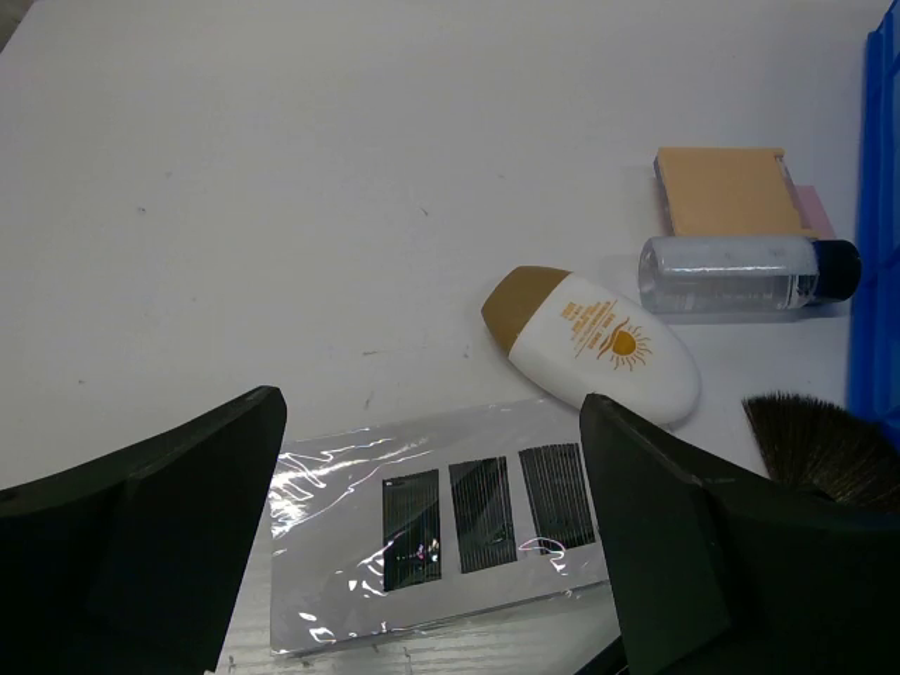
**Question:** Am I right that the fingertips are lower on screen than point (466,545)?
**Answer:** No.

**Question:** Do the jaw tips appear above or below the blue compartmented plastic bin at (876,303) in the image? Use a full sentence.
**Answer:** The jaw tips appear below the blue compartmented plastic bin at (876,303) in the image.

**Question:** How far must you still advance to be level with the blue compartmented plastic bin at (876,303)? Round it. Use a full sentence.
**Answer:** Measured along the approach axis, the fingertips are short of the blue compartmented plastic bin by 9 cm.

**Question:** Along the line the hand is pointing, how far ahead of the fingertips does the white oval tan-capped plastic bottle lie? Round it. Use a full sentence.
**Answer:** Depth-wise, along the approach, the white oval tan-capped plastic bottle lies in front of the fingers by 7 cm.

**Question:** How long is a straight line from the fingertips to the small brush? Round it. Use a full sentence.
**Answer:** Distance from the claw tips to the small brush is estimated at 17 cm.

